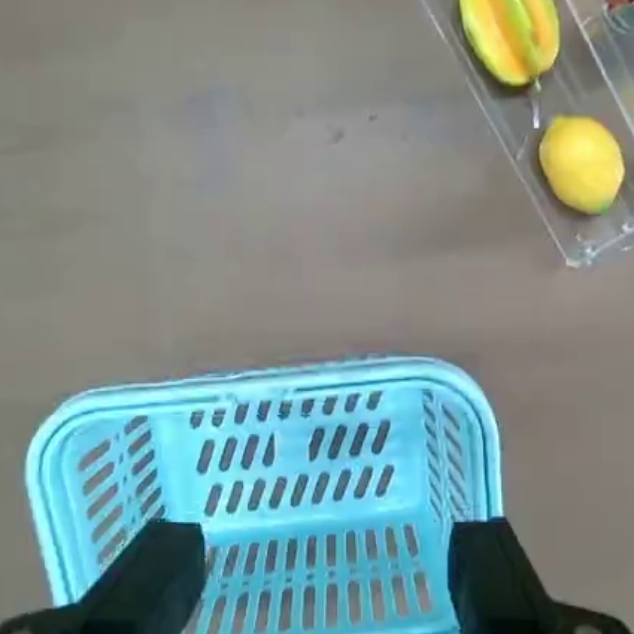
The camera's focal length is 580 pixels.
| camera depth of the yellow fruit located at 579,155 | 48.0 cm |
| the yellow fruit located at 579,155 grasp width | 7.5 cm |
